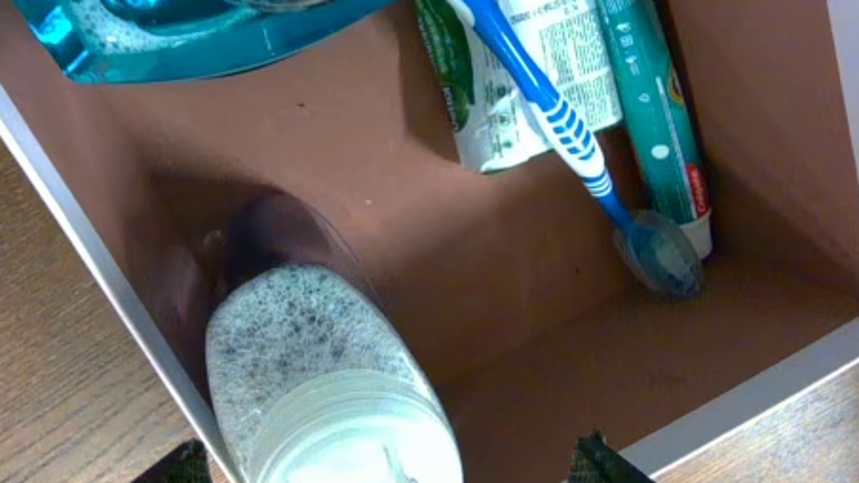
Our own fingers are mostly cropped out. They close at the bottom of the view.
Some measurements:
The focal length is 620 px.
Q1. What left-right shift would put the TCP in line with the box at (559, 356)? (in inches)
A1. The sideways correction needed to align the end effector with the box at (559, 356) is 2.6 inches to the right.

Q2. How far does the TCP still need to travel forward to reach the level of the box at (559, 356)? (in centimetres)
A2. Looking down the gripper's axis, the fingertips are behind the box at (559, 356) by 13.5 centimetres.

